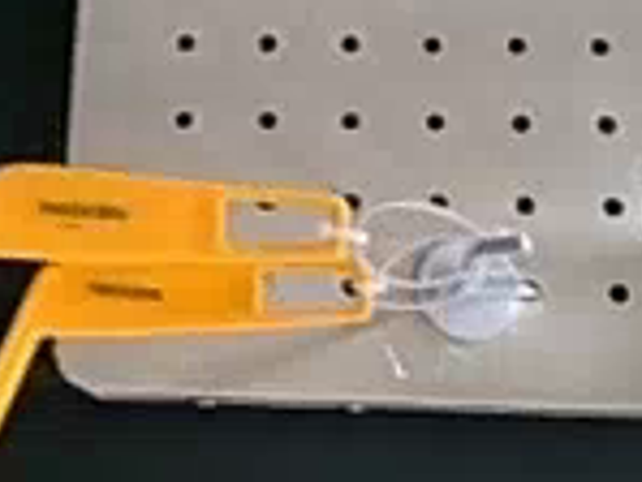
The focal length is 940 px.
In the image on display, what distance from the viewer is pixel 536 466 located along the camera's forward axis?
1.125 feet

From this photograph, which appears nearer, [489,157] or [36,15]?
[489,157]

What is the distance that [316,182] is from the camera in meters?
0.33

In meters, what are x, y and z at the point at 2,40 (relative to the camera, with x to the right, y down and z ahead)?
(-0.132, -0.083, 0.370)

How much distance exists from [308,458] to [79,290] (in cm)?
11.9

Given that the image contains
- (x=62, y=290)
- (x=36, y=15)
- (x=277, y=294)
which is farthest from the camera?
(x=36, y=15)

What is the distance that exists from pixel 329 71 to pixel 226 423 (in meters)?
0.13

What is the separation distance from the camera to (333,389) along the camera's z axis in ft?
1.03

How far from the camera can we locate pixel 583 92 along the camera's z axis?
13.43 inches

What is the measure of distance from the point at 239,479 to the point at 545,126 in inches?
6.39

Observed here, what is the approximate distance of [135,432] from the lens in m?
0.33

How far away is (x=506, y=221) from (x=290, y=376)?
9.0cm

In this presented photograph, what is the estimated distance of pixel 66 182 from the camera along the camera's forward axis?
22.3cm

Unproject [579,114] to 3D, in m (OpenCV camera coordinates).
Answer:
(0.087, -0.044, 0.339)

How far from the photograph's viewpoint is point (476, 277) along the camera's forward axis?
12.62 inches

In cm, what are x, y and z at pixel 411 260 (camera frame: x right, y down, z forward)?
(2.9, 0.6, 32.4)

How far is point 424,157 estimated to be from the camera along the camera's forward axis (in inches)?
13.03

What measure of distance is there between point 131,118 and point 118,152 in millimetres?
13

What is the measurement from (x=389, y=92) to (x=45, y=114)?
13.6 cm

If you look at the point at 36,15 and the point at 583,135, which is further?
the point at 36,15

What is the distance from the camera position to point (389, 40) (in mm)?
338

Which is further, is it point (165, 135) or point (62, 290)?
point (165, 135)

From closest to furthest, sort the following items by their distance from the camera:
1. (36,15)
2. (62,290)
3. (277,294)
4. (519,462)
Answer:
1. (62,290)
2. (277,294)
3. (519,462)
4. (36,15)
